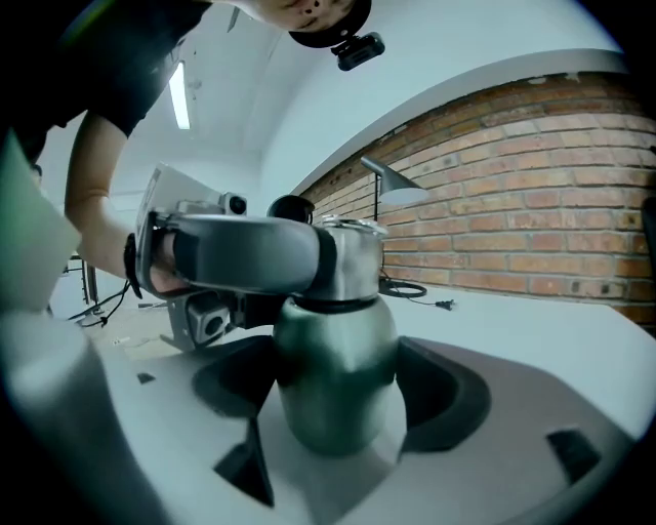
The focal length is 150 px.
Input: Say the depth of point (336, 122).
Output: Measured from the camera, point (336, 122) is 725 mm away.
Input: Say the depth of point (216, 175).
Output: Measured from the camera, point (216, 175) is 2526 mm away.
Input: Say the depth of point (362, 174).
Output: Measured from the camera, point (362, 174) is 790 mm away.
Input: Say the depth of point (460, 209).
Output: Measured from the camera, point (460, 209) is 420 mm away.
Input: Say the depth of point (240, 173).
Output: Measured from the camera, point (240, 173) is 2760 mm away.
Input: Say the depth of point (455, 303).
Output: Measured from the camera, point (455, 303) is 325 mm away.
